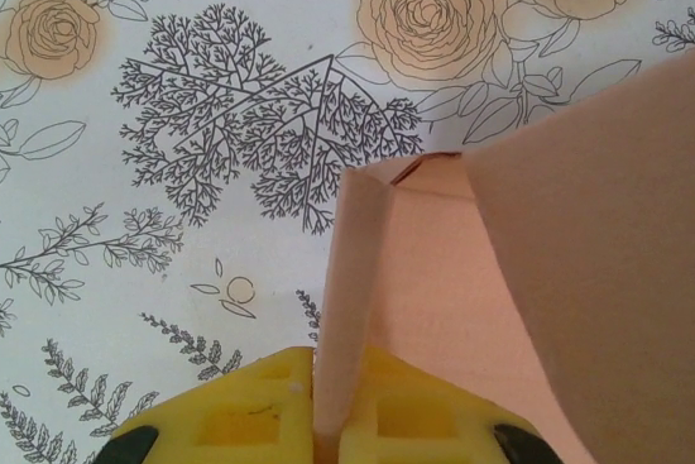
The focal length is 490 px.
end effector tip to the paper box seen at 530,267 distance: 5.8 centimeters
